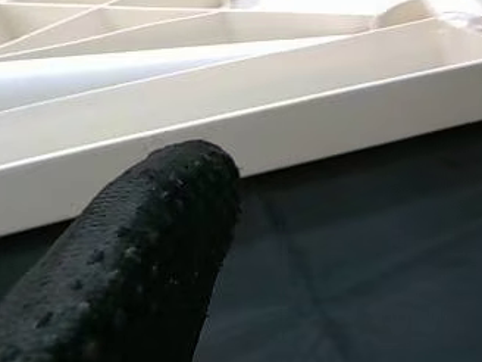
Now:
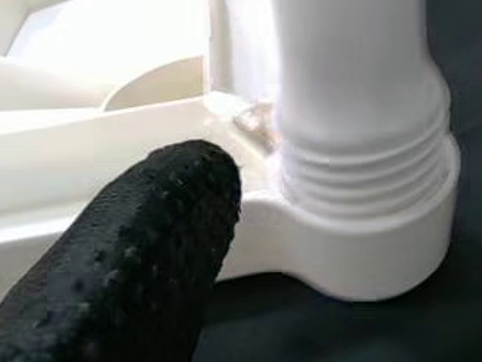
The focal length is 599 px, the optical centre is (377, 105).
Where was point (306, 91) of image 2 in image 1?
moved
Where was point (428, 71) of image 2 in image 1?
moved
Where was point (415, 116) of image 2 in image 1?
moved
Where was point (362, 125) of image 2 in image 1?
moved
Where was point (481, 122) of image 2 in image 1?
out of view
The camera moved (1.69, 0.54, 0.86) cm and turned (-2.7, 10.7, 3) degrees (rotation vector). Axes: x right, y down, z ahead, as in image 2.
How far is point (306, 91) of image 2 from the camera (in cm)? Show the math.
Same point in image 1: it moved, so can't triangulate
Depth ≈ 15.6 cm
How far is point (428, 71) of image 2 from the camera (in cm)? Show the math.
Same point in image 1: it moved, so can't triangulate
Depth ≈ 16.6 cm
